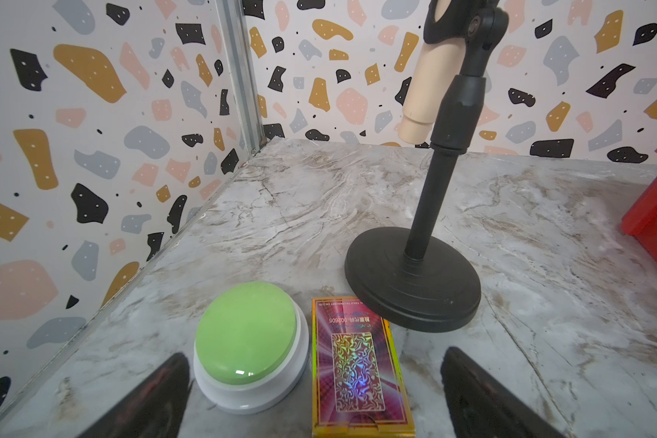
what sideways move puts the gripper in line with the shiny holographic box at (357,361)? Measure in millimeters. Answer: 31 mm right.
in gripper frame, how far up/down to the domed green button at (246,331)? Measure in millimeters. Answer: 54 mm down.
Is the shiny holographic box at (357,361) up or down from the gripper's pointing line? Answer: Down.
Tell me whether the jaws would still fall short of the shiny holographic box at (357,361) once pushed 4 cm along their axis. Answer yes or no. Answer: Yes.
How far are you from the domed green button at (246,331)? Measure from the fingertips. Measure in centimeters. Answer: 9.7 cm.
